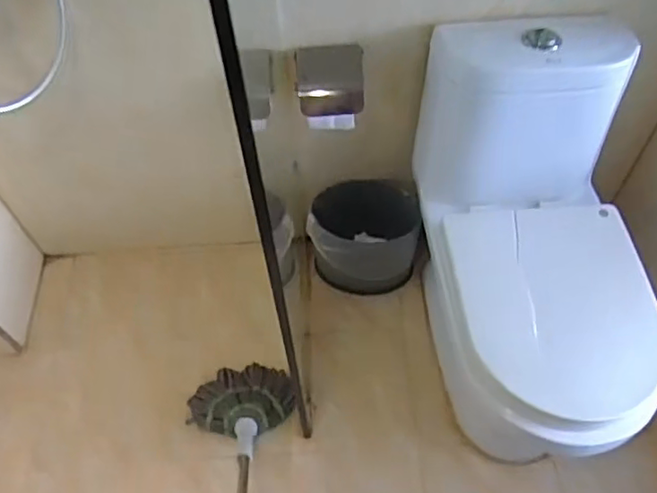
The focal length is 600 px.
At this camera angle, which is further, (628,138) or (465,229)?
(628,138)

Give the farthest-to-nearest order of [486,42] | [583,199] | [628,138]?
[628,138] → [583,199] → [486,42]

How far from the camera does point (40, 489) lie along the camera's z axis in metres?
1.433

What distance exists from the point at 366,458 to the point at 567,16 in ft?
3.511

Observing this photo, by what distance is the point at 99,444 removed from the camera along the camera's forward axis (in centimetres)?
149.7

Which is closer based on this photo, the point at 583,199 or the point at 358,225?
the point at 583,199

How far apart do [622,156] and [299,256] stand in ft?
3.086

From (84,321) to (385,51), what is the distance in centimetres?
106.9

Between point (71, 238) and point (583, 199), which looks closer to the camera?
point (583, 199)

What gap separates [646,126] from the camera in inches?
60.86

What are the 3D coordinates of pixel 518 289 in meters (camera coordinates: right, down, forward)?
(0.363, 0.083, 1.142)

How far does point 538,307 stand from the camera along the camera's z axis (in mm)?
1118

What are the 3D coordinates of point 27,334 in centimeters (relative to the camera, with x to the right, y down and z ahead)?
(-81.8, 24.0, 162.7)

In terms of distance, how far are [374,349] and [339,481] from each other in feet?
1.229

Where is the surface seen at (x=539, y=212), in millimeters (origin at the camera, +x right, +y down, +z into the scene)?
(454, -72, 1288)

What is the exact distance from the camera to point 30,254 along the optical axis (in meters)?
1.690

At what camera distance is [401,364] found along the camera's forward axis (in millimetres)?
1613

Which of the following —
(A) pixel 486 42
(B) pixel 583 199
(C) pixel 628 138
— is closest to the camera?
(A) pixel 486 42

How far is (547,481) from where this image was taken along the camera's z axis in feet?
4.517

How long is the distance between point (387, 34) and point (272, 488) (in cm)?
103.4

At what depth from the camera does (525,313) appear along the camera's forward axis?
1.118 metres

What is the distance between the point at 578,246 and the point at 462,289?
262 mm

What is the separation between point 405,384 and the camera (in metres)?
1.563
